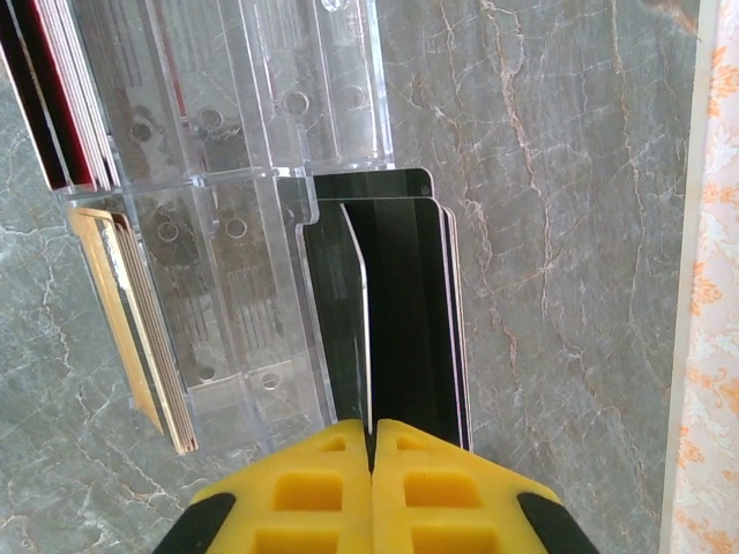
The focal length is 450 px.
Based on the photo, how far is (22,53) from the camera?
0.411 feet

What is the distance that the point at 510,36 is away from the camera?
0.222 metres

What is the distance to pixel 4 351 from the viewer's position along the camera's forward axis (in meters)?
0.184

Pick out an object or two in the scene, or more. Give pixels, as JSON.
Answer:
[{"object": "thin dark card", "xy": [361, 335]}]

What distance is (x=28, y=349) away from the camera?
0.187 meters

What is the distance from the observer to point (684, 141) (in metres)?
0.275

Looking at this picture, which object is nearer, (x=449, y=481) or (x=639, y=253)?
(x=449, y=481)

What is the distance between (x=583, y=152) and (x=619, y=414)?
0.620 ft

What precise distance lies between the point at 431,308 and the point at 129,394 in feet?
0.553

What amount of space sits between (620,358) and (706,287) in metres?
0.082

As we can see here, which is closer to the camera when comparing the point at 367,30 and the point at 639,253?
the point at 367,30

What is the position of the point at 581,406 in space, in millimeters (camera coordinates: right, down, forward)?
(140, 90, 303)

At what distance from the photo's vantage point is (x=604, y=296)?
285 mm

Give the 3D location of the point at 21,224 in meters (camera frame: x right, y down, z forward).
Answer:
(-0.139, -0.019, 0.176)

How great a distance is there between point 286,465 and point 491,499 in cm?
3.1

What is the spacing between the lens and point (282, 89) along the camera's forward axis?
0.630 ft

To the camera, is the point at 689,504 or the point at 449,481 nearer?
the point at 449,481

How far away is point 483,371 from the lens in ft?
0.878
